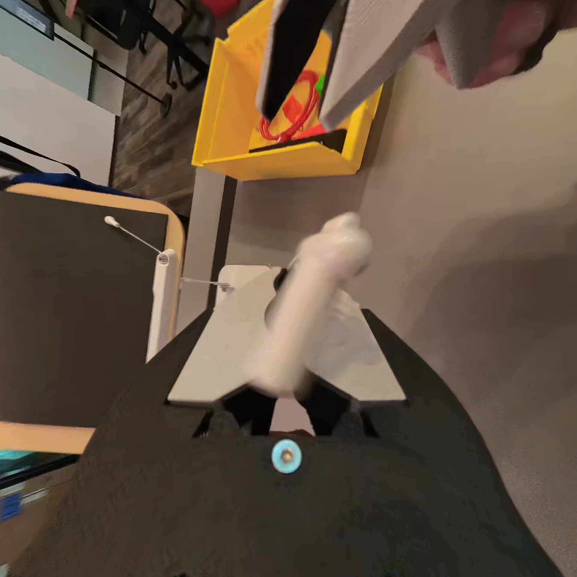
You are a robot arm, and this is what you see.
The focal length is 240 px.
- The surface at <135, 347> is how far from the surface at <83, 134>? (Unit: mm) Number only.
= 4780
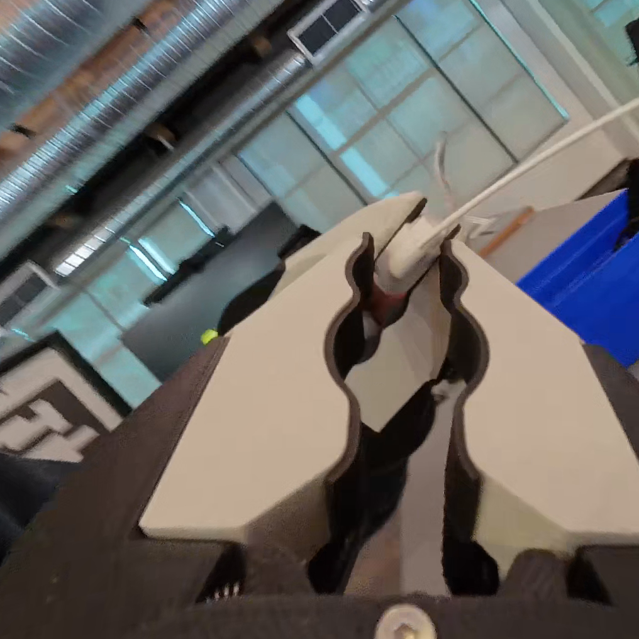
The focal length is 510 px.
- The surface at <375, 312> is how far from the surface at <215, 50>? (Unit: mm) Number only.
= 3840
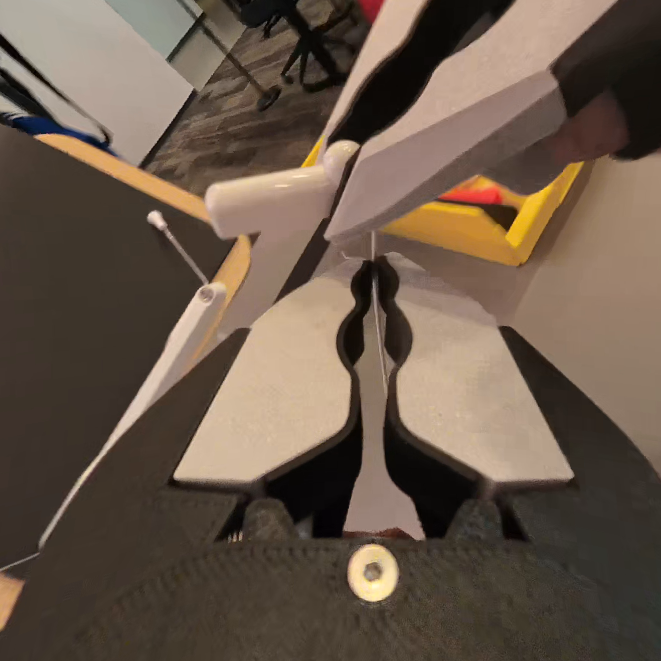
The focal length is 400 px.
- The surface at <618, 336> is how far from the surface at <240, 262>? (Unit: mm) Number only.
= 315
